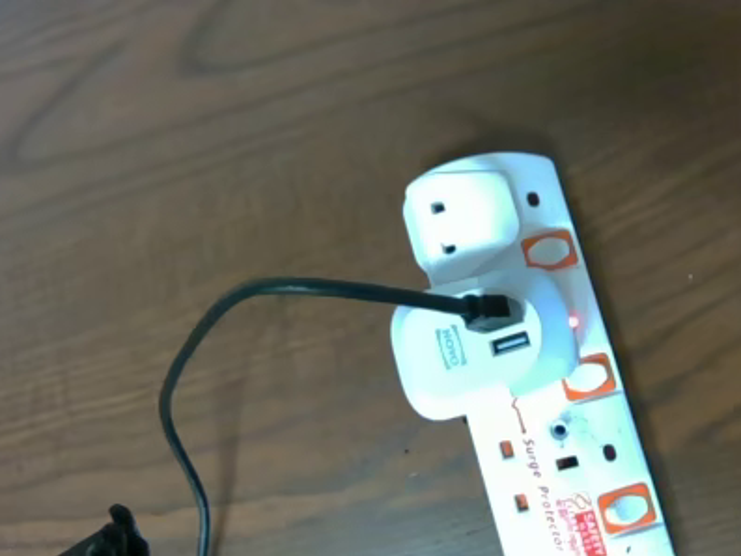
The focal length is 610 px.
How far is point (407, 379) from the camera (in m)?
0.237
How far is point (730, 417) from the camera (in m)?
0.262
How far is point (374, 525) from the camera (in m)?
0.295
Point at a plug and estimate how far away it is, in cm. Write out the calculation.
Location: (461, 362)
Endpoints: (398, 365), (567, 318)
Size in the image = sqrt((567 - 398)**2 + (365 - 318)**2) = 175 px
Actual size ~ 6.7 cm
Distance = focal length * actual size / size in the image = 610 * 6.7 / 175 = 23.4 cm
